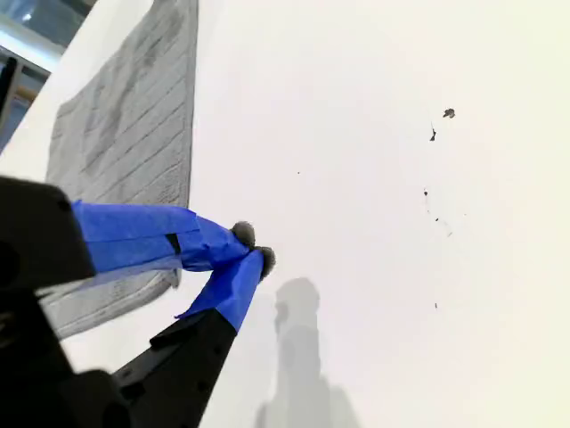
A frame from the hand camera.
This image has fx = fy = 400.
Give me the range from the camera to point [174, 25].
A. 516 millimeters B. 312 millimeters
B
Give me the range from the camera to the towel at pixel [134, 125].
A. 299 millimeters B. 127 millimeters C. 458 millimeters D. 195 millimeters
A
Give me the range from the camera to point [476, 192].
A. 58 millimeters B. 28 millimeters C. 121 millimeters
C
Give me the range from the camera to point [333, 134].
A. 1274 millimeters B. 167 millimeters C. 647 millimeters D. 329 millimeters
B
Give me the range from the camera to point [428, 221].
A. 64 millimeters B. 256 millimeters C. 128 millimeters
C
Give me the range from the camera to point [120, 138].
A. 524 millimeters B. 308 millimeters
B
